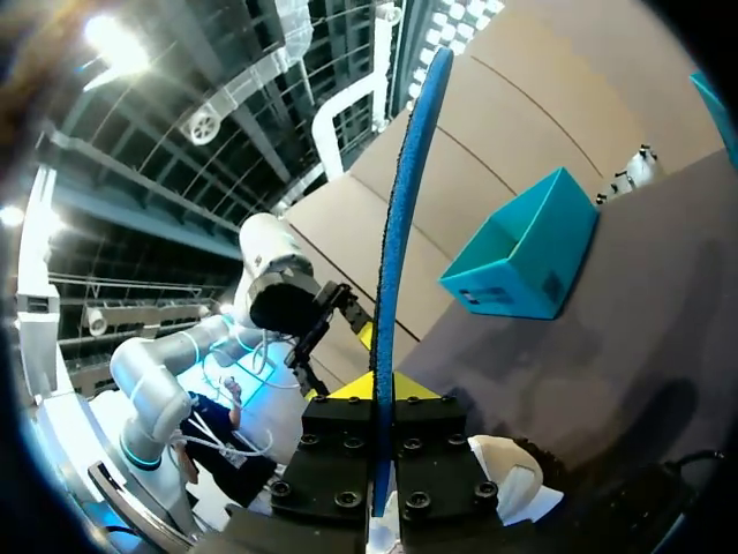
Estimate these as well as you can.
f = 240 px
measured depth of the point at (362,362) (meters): 1.770
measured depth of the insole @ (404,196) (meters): 0.075
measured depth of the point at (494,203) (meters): 1.765
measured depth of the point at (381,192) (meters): 1.930
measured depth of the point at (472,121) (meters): 1.570
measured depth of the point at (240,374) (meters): 1.697
